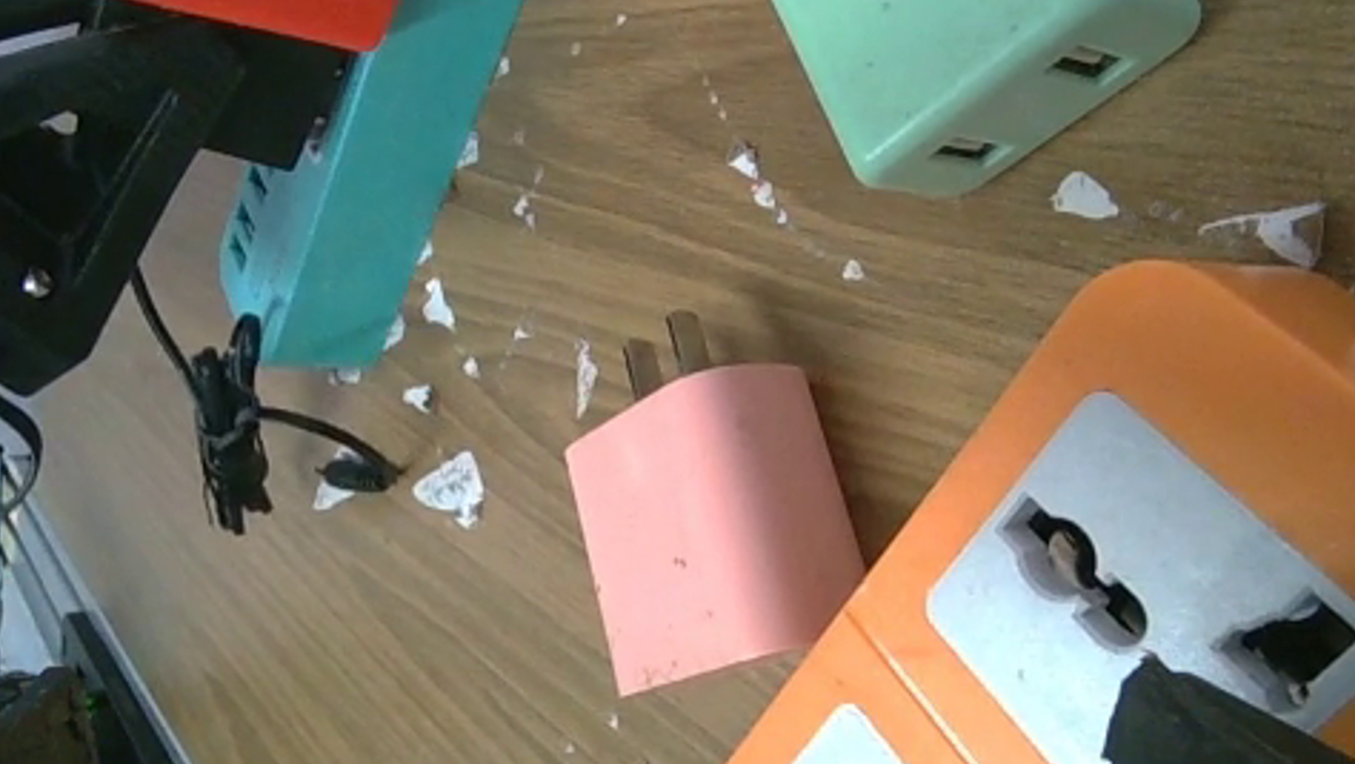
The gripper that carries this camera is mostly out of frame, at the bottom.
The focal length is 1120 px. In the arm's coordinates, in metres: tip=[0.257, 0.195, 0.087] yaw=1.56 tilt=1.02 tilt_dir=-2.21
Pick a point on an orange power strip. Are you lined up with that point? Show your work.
Orange power strip: at (1050, 608)
Going straight down, the gripper lands at: (940, 664)
Error right in the picture ≈ 0.013 m
Error up in the picture ≈ 0.008 m
Picture right, in the arm's axes = (cos(yaw), sin(yaw)) = (cos(1.56), sin(1.56)) = (0.011, 1.000)
Picture up, in the arm's axes = (-sin(yaw), cos(yaw)) = (-1.000, 0.011)
Move = error right × picture right + error up × picture up = 0.013 × (0.011, 1.000) + 0.008 × (-1.000, 0.011) = (-0.008, 0.013) m
Goal = tip + move = (0.257, 0.195) + (-0.008, 0.013) = (0.249, 0.208) m
Distance to move = √((-0.008)² + 0.013²) = 0.015 m
Lined up (within 0.02 m)? 0.015 < 0.02, so yes
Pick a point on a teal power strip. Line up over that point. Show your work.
Teal power strip: at (407, 92)
Going straight down, the gripper lands at: (940, 664)
Error right in the picture ≈ -0.143 m
Error up in the picture ≈ 0.102 m
Picture right, in the arm's axes = (cos(yaw), sin(yaw)) = (cos(1.56), sin(1.56)) = (0.011, 1.000)
Picture up, in the arm's axes = (-sin(yaw), cos(yaw)) = (-1.000, 0.011)
Move = error right × picture right + error up × picture up = -0.143 × (0.011, 1.000) + 0.102 × (-1.000, 0.011) = (-0.104, -0.142) m
Goal = tip + move = (0.257, 0.195) + (-0.104, -0.142) = (0.153, 0.053) m
Distance to move = √((-0.104)² + (-0.142)²) = 0.176 m
Lined up to begin with (within 0.02 m)? 0.176 ≥ 0.02, so no
